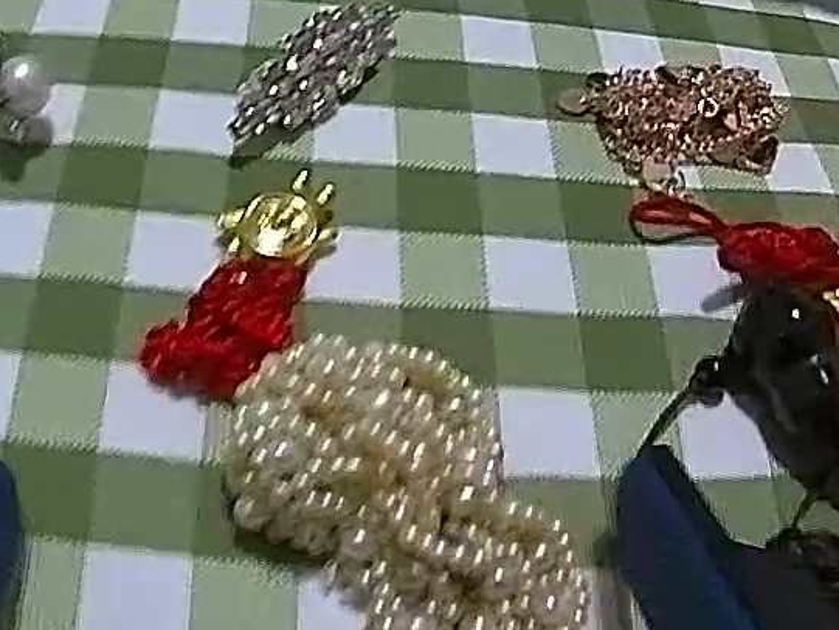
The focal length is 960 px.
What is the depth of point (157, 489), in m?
0.126
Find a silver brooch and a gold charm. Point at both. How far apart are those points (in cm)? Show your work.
Silver brooch: pixel (340, 45), depth: about 17.7 cm
Gold charm: pixel (289, 221), depth: about 15.3 cm
Difference across the image: about 3.4 cm
Depth difference = 17.7 - 15.3 = 2.4 cm
Straight-line distance = sqrt(difference across the image^2 + depth difference^2) = sqrt(3.4^2 + 2.4^2) = 4.2 cm
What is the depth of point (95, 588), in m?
0.117
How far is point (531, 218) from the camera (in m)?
0.160
